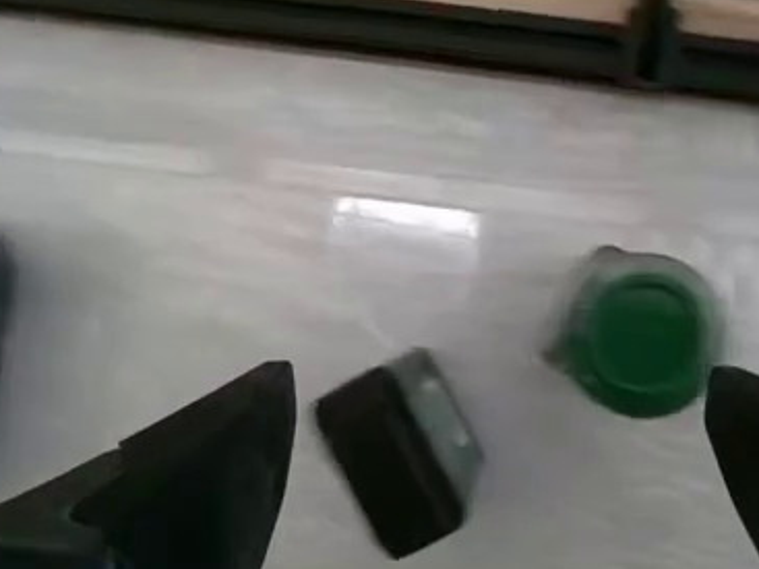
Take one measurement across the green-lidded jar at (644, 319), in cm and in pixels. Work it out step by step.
True size ≈ 4.4 cm
Edges: (607, 406), (670, 259)
Size in pixels = √((670 - 607)² + (406 - 259)²) = 160 px
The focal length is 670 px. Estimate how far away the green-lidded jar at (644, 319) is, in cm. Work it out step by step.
Distance = focal length · true size / size in pixels = 670 · 4.4 / 160 = 18.4 cm
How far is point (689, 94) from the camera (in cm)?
28.7
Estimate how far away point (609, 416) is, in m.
0.29
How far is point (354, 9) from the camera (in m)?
0.30
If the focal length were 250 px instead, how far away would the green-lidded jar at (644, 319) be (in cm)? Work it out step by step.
Distance = focal length · true size / size in pixels = 250 · 4.4 / 160 = 6.9 cm
